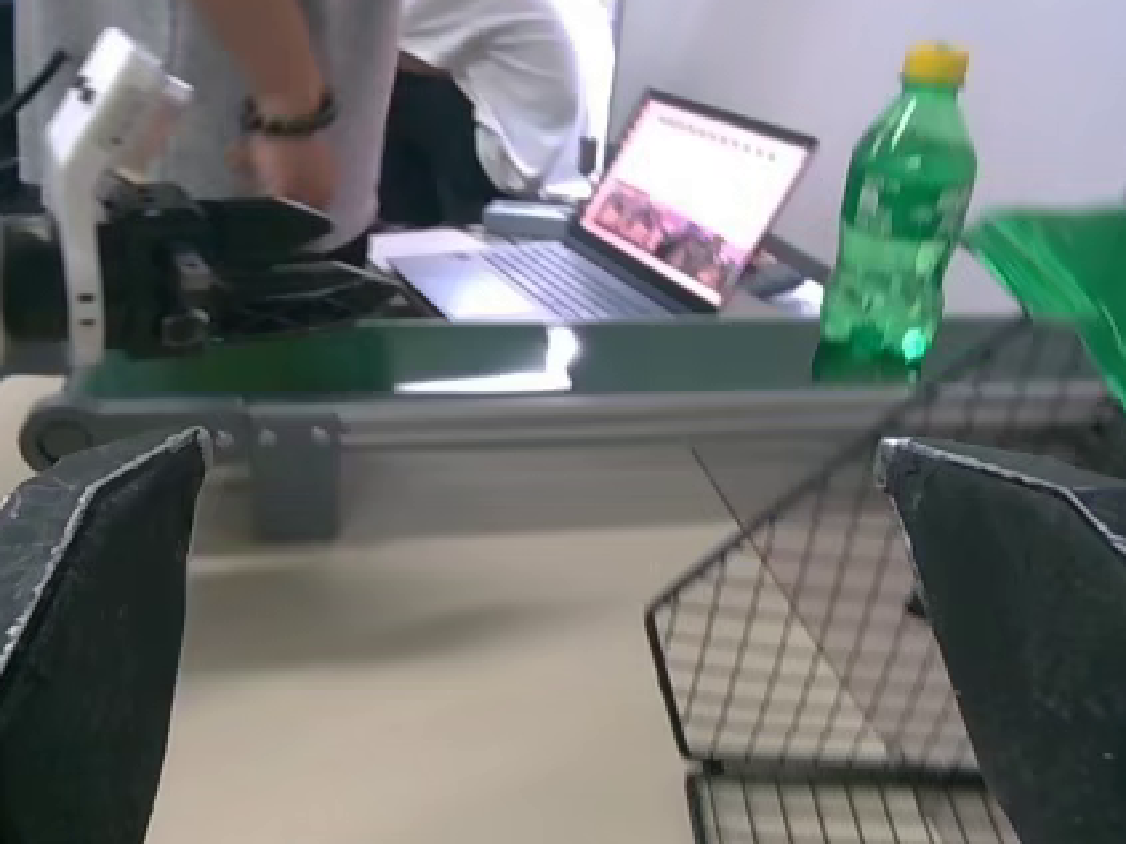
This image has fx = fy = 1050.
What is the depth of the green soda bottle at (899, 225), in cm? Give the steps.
Physical size ≈ 16.8 cm
Edges: (867, 358), (943, 47)
Size in the image = √((943 − 867)² + (358 − 47)²) = 320 px
Distance from the camera = focal length × physical size ÷ size in the image = 1050 × 16.8 ÷ 320 = 55.1 cm
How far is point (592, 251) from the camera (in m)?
1.292
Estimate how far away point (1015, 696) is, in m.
0.082
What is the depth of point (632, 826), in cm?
36.3
